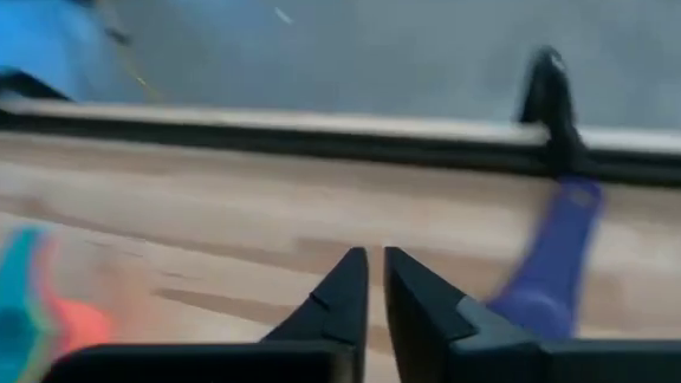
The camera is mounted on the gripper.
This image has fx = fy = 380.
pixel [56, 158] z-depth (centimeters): 42.8
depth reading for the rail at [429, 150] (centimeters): 30.2
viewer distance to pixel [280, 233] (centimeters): 32.0
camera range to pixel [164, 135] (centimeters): 38.2
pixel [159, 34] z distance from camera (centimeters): 186.0
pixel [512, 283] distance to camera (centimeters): 25.3
